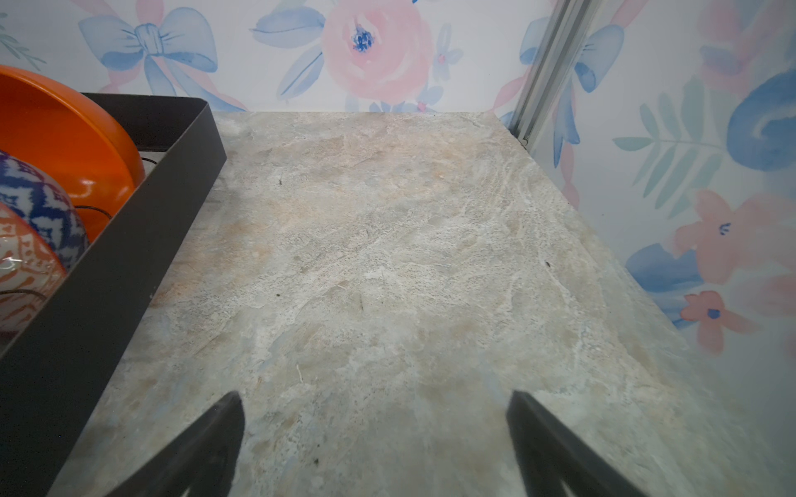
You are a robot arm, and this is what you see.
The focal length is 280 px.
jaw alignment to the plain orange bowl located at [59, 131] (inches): 8.7 left, then 2.7 up
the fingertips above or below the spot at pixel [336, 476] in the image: above
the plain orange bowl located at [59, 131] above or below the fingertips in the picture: above
